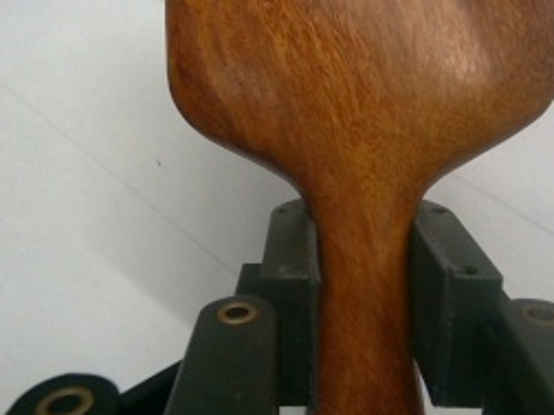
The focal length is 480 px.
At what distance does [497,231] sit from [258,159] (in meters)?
0.139

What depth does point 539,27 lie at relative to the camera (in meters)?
0.082

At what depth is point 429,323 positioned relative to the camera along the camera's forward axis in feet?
0.250

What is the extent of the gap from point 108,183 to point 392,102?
0.558 feet

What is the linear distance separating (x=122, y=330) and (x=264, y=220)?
71 mm

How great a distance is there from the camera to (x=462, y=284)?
0.069 meters

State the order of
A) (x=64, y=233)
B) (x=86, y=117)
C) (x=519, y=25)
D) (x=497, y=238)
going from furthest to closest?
(x=86, y=117) > (x=64, y=233) > (x=497, y=238) > (x=519, y=25)

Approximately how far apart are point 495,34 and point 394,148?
0.027m

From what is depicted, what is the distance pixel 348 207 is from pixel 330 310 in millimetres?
19

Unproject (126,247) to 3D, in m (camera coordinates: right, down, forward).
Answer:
(-0.063, 0.017, 0.207)

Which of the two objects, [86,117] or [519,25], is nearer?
[519,25]

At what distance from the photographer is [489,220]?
19.2 centimetres

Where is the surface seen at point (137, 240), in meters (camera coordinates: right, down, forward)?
(-0.059, 0.014, 0.208)

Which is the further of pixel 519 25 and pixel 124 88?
pixel 124 88

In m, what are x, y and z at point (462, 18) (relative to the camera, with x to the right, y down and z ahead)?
(0.032, -0.033, 0.081)

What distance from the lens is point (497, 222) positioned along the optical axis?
19.1cm

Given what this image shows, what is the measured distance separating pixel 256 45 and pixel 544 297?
154mm

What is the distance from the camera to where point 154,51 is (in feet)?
0.844

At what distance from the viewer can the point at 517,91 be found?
0.269ft

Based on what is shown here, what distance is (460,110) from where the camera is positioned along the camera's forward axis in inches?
3.22

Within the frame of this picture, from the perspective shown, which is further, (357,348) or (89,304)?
(89,304)

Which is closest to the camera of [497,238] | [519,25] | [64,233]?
[519,25]

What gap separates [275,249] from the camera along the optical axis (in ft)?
0.269
